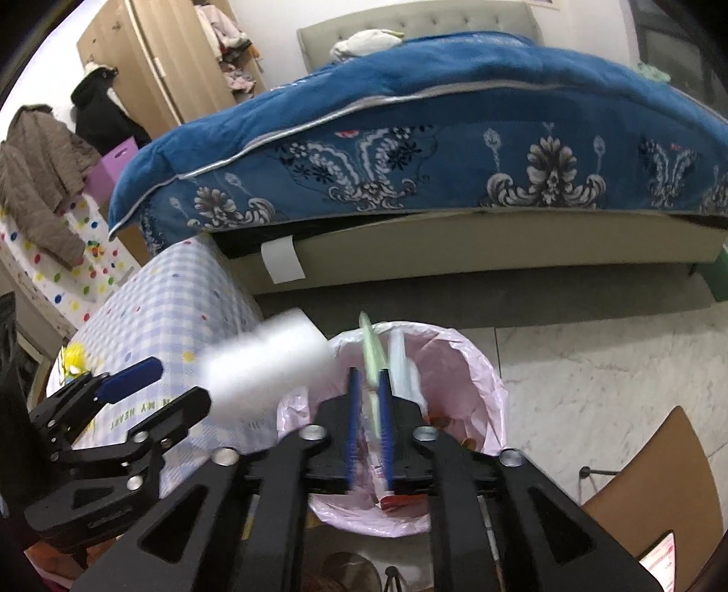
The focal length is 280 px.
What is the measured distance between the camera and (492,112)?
282 millimetres

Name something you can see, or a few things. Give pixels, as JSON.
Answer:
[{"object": "brown board", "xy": [660, 474]}, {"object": "foam block", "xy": [269, 364]}, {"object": "blurred pale green card", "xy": [371, 346]}]

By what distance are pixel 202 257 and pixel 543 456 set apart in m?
0.755

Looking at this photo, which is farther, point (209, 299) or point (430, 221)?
point (430, 221)

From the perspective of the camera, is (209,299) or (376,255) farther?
(376,255)

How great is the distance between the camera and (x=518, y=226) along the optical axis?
45.9cm

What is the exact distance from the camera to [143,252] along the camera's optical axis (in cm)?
127.3

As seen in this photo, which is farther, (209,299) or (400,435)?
(209,299)

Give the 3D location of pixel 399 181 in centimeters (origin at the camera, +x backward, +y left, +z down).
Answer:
(-39.3, -4.8, -19.5)

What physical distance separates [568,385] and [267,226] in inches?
28.39

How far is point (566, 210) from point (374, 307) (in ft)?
1.739

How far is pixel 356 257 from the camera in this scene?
1.874 ft

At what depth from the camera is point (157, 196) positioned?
0.440m

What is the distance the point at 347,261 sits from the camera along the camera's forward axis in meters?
0.580

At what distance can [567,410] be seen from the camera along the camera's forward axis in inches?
17.85

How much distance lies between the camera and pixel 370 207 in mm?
448

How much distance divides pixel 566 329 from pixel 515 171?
42.3 cm

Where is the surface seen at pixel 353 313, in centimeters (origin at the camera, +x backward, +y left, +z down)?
(-76.6, 3.9, 0.9)
